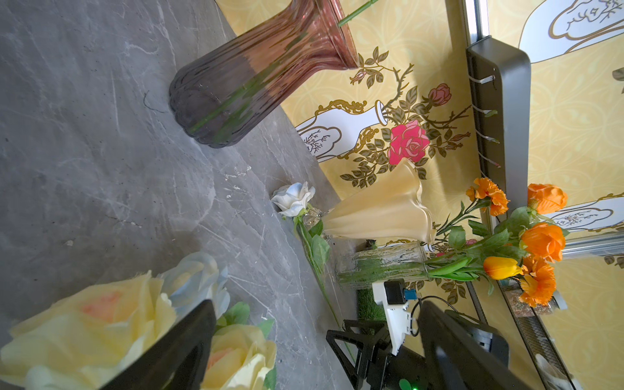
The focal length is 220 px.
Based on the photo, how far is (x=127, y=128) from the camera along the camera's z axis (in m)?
0.220

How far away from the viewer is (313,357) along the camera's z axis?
1.178ft

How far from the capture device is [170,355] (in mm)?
71

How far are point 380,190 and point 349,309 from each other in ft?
0.984

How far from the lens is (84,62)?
20.3 cm

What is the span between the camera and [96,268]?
0.561 feet

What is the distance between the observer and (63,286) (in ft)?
0.507

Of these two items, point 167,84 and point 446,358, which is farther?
point 167,84

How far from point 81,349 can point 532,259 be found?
551 millimetres

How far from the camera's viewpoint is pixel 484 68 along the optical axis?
1.174 feet

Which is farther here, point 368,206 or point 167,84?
point 368,206

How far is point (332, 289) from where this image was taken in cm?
47.7

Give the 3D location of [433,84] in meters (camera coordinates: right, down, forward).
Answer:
(0.264, -0.214, 0.478)

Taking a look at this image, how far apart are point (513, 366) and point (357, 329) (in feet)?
1.687

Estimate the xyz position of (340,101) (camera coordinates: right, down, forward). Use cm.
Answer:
(6.6, -19.9, 52.7)

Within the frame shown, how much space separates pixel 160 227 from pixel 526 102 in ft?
1.690

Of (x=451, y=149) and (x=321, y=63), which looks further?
(x=451, y=149)
